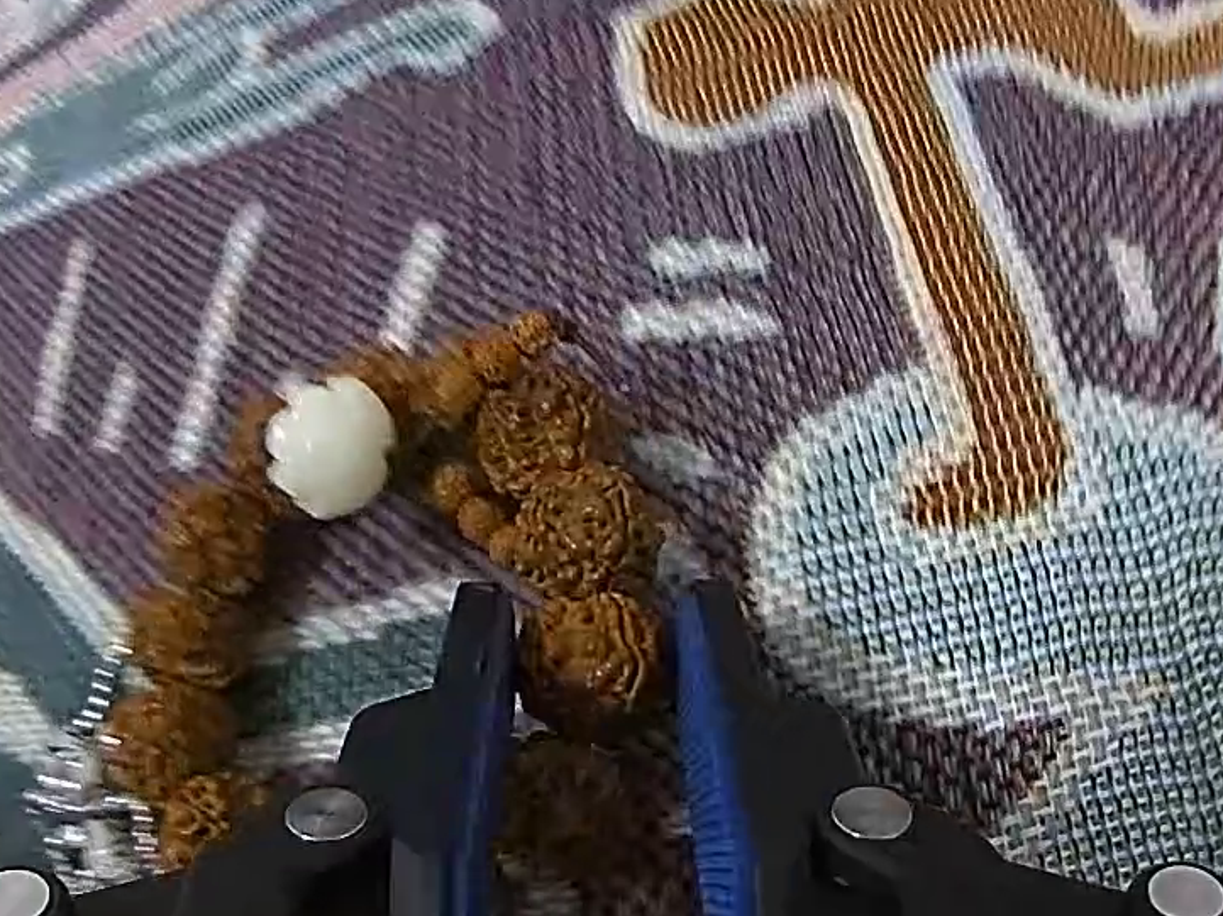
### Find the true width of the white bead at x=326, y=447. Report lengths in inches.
0.7 inches.

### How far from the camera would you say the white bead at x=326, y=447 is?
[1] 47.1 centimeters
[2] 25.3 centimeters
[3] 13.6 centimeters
[3]

